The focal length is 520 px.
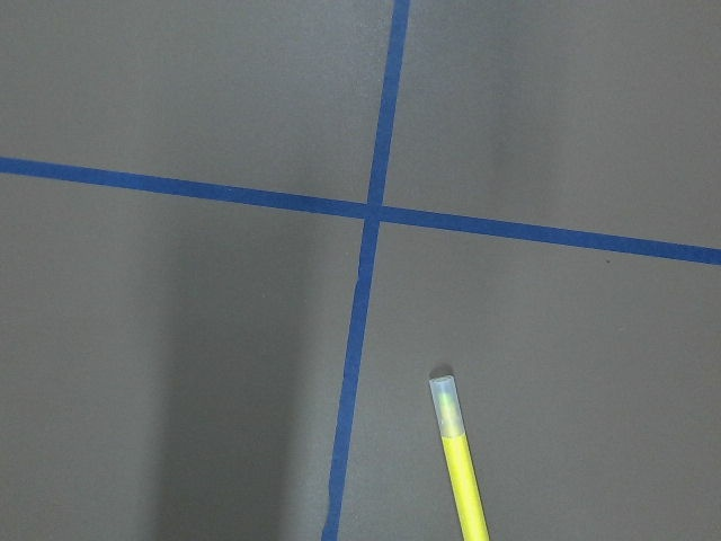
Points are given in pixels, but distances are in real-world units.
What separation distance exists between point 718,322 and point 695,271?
0.119ft

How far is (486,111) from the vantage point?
1.087 feet

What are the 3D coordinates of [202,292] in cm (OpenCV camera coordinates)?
(-10.2, 1.5, 33.5)

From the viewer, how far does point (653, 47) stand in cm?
33.0

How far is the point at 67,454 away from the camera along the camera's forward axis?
33.7cm

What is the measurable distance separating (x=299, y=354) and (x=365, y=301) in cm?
5.5

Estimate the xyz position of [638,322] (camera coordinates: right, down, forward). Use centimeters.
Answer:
(17.7, 3.5, 33.1)

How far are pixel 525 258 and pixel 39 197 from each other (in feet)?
1.03

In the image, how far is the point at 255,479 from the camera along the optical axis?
0.34m

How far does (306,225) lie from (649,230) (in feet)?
0.72

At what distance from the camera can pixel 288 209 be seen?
1.095 feet

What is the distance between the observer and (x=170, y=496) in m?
0.34

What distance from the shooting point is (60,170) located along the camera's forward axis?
335 millimetres

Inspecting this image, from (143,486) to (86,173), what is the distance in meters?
0.21

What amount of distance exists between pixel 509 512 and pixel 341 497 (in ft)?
0.35

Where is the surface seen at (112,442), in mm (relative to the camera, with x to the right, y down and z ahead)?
(-161, 113, 336)

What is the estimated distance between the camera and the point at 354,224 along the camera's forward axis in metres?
0.33

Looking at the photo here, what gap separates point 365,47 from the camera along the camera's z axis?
332mm
